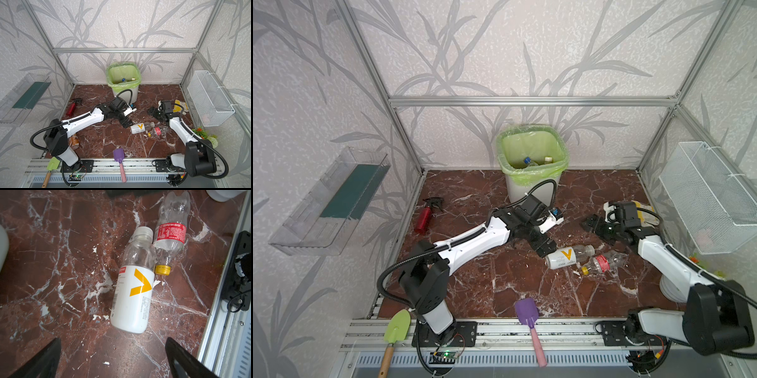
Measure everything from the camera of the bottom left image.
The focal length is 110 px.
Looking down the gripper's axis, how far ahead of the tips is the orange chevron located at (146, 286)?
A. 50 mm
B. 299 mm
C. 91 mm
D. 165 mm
C

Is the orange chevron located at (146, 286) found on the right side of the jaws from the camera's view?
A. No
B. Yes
B

